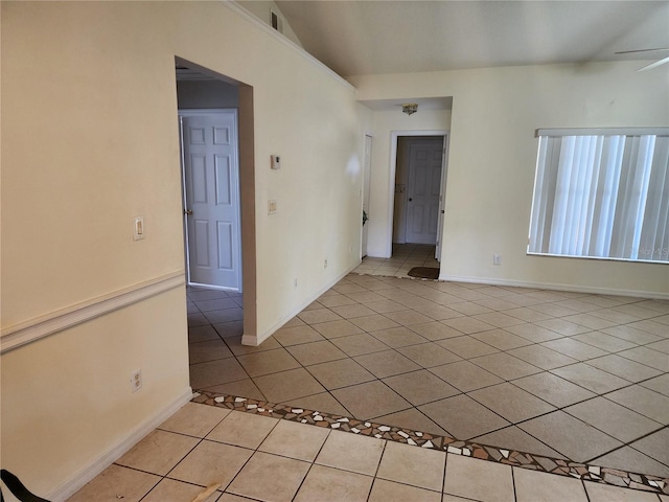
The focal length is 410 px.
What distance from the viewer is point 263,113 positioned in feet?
10.6

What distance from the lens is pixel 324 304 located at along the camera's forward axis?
4520 millimetres

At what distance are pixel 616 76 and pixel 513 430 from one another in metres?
4.43

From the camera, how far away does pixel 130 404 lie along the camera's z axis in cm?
214

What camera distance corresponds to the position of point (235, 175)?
4.72m

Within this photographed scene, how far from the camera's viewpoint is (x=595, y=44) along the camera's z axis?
4.37 m

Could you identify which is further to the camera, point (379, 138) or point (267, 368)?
point (379, 138)

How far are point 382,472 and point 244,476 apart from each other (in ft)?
2.20

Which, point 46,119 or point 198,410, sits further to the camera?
point 198,410

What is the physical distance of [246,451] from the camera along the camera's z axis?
2148 mm

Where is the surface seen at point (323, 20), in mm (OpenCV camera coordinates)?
(-114, -2402, 4273)

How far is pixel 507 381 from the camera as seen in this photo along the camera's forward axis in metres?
2.95

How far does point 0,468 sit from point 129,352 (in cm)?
68

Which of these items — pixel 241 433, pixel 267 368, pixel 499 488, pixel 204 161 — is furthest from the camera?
pixel 204 161

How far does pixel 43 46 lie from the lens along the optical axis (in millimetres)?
1562

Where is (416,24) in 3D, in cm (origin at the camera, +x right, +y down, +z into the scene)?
(86, -236, 428)

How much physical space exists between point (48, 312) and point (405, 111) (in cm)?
503

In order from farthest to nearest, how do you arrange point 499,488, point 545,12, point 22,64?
1. point 545,12
2. point 499,488
3. point 22,64

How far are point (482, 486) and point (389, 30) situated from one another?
14.1 feet

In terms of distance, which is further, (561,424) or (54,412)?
(561,424)

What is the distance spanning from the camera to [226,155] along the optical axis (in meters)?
4.74

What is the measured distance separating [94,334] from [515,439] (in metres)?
2.26

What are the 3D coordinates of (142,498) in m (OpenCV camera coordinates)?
(-0.85, 1.10, 1.82)
